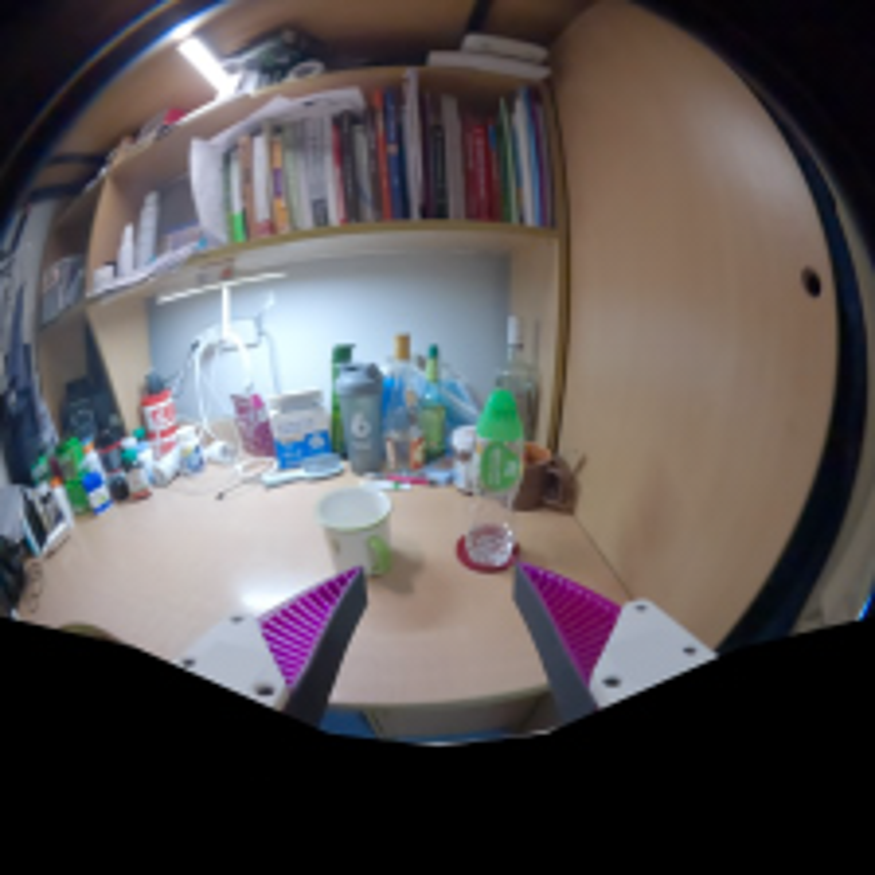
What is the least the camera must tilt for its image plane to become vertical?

23 degrees

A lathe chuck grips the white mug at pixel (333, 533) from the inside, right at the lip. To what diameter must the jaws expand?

0.09 m

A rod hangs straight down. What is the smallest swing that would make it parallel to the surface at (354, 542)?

1 degree

